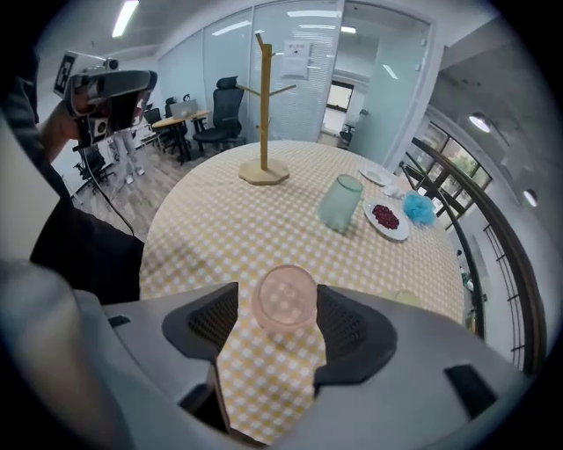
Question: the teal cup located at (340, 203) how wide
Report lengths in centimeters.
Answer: approx. 6.9 centimeters

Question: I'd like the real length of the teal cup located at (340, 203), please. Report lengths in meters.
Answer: approx. 0.113 meters

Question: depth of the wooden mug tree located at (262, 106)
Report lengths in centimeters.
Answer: approx. 25.6 centimeters

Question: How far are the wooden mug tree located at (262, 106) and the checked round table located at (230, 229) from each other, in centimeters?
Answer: approx. 29.4 centimeters

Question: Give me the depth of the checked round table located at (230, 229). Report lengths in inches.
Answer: approx. 9.9 inches

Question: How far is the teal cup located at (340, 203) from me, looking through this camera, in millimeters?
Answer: approx. 237 millimeters

